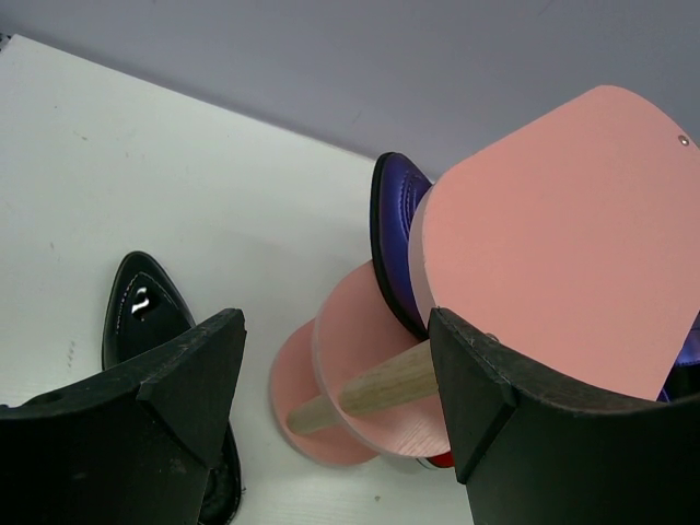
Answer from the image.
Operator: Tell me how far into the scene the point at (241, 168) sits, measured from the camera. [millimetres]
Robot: 616 millimetres.
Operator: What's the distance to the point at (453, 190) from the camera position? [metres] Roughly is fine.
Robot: 0.25 metres.
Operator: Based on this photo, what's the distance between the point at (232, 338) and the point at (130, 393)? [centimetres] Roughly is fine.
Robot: 6 centimetres.
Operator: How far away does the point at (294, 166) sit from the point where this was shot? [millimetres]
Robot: 658 millimetres.
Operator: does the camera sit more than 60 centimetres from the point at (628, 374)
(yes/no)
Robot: No.
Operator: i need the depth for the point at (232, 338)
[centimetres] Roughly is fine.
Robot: 14 centimetres.
